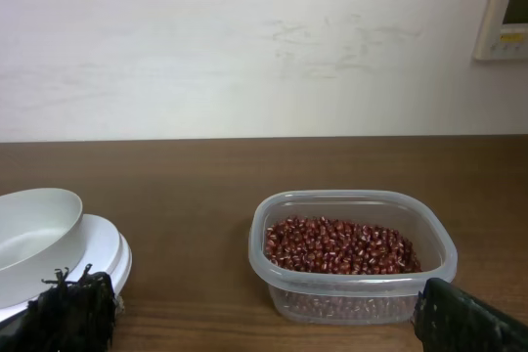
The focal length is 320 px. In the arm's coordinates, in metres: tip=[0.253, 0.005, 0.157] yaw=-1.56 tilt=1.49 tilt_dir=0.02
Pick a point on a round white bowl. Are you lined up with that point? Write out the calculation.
Round white bowl: at (22, 241)
Going straight down, the gripper lands: below the picture
Gap right in the picture: about -0.252 m
Gap up in the picture: about 0.170 m
Picture right, in the arm's axes = (cos(yaw), sin(yaw)) = (cos(-1.56), sin(-1.56)) = (0.011, -1.000)
Picture up, in the arm's axes = (-sin(yaw), cos(yaw)) = (1.000, 0.011)
Move = gap right * picture right + gap up * picture up = -0.252 * (0.011, -1.000) + 0.170 * (1.000, 0.011) = (0.167, 0.254) m
New position = tip + move = (0.253, 0.005) + (0.167, 0.254) = (0.420, 0.259) m
Length of the move = sqrt(0.167^2 + 0.254^2) = 0.304 m
Lined up (within 0.02 m)? 0.304 >= 0.02, so no
